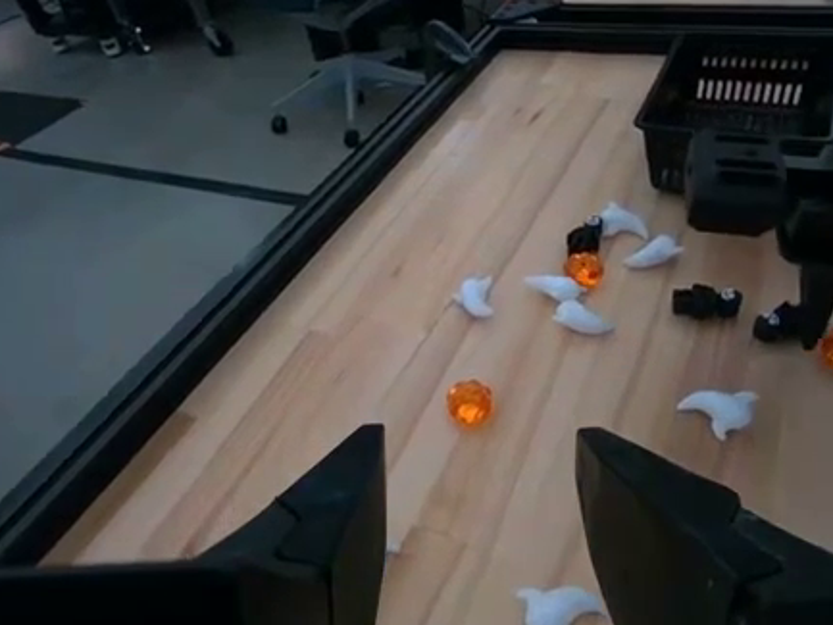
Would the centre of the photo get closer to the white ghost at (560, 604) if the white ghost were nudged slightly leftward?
yes
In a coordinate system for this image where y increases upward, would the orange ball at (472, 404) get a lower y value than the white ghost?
no
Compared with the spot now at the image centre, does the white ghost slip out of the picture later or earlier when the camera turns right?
later
